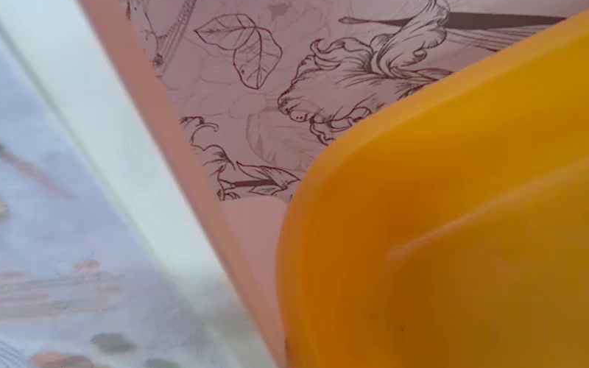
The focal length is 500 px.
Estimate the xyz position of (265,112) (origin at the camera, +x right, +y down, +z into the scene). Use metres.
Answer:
(-0.018, -0.037, 0.271)

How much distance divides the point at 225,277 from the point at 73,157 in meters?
0.039

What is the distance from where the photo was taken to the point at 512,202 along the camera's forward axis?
0.206m

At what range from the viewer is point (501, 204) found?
20.5cm

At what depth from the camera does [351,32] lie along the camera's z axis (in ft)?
0.920

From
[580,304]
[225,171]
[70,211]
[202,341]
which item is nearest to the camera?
[70,211]

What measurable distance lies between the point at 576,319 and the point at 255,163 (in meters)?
0.149

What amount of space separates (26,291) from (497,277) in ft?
0.548

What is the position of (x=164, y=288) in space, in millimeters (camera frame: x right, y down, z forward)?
(-29, 21, 106)

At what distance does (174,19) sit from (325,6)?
0.327ft

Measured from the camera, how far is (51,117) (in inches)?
2.94

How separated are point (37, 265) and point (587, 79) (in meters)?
0.171

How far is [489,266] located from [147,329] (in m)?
0.139

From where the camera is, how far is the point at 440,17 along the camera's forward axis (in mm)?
270

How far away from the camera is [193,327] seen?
0.386 feet

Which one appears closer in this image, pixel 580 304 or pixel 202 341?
pixel 202 341

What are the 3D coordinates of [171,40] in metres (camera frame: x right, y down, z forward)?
(-0.080, -0.086, 0.311)

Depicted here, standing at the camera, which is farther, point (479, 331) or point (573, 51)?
point (479, 331)

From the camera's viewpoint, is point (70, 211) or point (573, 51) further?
point (573, 51)

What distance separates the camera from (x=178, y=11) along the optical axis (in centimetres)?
32.0

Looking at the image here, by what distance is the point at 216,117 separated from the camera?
0.911 feet

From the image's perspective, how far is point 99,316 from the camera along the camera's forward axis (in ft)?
0.388

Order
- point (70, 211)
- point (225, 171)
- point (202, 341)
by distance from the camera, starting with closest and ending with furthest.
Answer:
point (70, 211) < point (202, 341) < point (225, 171)
